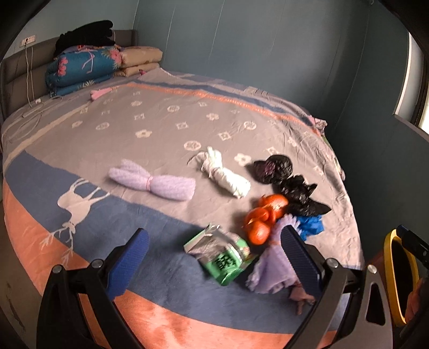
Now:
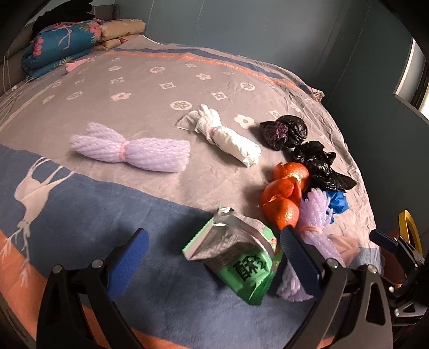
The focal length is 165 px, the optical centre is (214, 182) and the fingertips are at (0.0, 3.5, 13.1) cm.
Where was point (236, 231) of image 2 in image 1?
[217, 238]
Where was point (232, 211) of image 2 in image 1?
[219, 227]
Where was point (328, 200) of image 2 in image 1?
[297, 224]
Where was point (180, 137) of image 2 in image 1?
[189, 174]
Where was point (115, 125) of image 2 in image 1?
[140, 160]
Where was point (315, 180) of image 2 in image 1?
[290, 208]
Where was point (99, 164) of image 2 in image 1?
[129, 190]
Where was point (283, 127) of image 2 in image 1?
[271, 165]
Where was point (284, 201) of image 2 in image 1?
[256, 223]
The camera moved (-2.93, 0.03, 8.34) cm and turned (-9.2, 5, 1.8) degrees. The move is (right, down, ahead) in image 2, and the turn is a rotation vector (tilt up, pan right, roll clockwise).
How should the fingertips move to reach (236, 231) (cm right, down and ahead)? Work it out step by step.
In image 1: (217, 238)
Lens distortion: small
With the camera's turn undone = (217, 238) rotated by (9.2, -5, -1.8) degrees = (204, 210)
Shift in x = 204 - 236 = -32 px
Pixels from centre = 204 - 214 = -10 px
Depth = (focal length * move right - pixels from centre * move ahead) / shift = (165 * (-2.93) - (-10) * 8.34) / (-32) = (-483.45 - (-83.4)) / (-32) = -400.05 / (-32) = 12.5 cm
Right of the camera = (x - centre x) * depth / focal length = (236 - 214) * 12.5 / 165 = 1.7 cm
Down from the camera = (y - centre y) * depth / focal length = (231 - 182) * 12.5 / 165 = 3.7 cm
Offset = (right, down, depth) - fingertips = (1.7, 3.7, 12.5) - (0.0, 3.5, 13.1) = (1.7, 0.2, -0.6) cm
Would closing now pinch that exact spot? yes
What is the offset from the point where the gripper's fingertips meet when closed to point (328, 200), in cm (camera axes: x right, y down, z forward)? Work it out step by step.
In image 1: (297, 224)
Lens distortion: too large to triangulate
Estimated depth: about 16.7 cm
Right of the camera: about 14.0 cm
Down from the camera: about 2.2 cm
Offset = (right, down, depth) - fingertips = (14.0, 2.2, 16.7) - (0.0, 3.5, 13.1) = (14.0, -1.3, 3.6) cm
Would closing now pinch that exact spot? no
